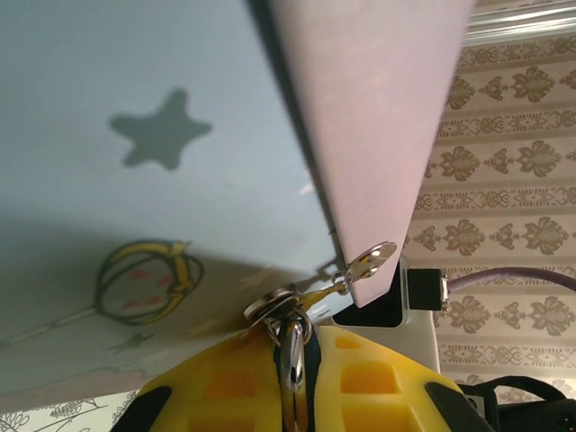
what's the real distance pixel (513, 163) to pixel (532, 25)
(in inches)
10.2 inches
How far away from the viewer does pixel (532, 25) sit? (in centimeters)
64.5 centimeters
